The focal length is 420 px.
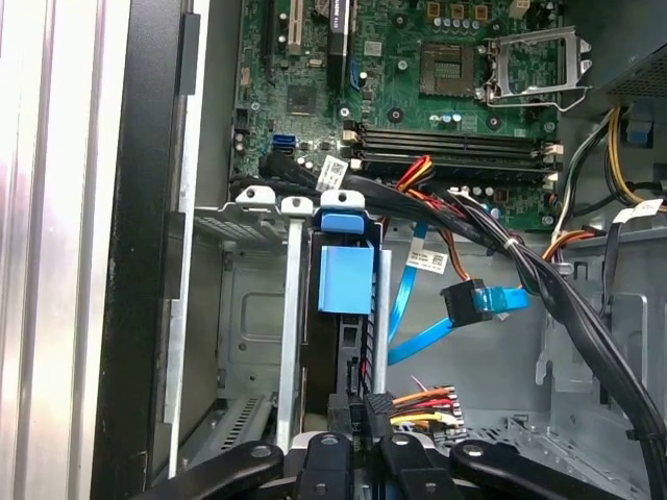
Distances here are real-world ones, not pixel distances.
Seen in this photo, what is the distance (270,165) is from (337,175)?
0.051 meters

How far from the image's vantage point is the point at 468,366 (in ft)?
1.046

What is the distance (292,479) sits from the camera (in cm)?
10.0

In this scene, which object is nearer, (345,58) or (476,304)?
(476,304)

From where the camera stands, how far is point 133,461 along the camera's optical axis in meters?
0.140

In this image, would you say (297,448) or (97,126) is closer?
(297,448)

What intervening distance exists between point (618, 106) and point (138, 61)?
324 mm

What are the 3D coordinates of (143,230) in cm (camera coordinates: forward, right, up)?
(14.4, -6.6, 0.8)

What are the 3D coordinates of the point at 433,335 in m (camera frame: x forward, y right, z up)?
(0.214, 0.053, -0.042)

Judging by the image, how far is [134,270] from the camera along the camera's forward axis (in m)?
0.143

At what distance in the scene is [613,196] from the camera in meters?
0.290

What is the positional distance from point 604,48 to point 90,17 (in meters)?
0.383

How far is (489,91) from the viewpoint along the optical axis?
0.309 metres

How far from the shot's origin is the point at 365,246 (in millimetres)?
168

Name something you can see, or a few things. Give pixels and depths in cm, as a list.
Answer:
- green motherboard (417, 61): 31.3 cm
- disk (344, 282): 16.2 cm

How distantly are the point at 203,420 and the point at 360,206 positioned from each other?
18.4cm

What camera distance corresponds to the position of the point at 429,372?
0.318 m

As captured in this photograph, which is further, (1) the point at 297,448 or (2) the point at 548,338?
(2) the point at 548,338
